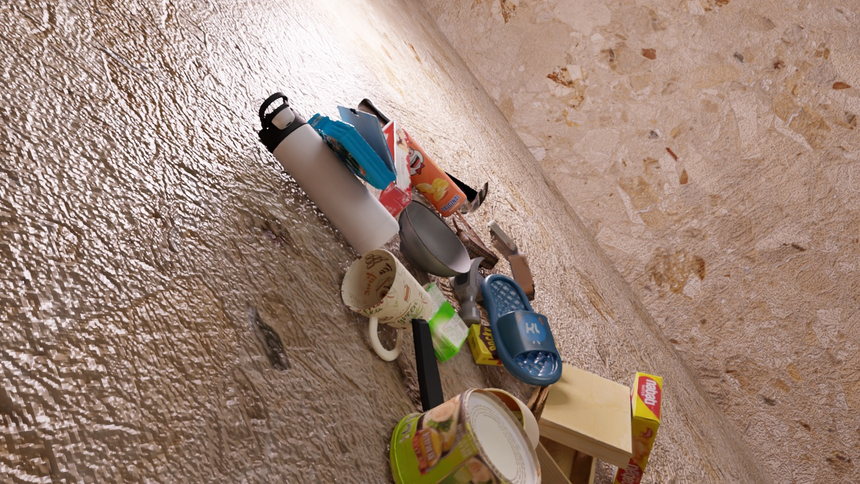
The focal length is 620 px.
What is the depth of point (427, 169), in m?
1.18
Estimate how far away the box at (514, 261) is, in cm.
120.0
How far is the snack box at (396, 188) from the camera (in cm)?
103.7
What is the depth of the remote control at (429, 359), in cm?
72.4
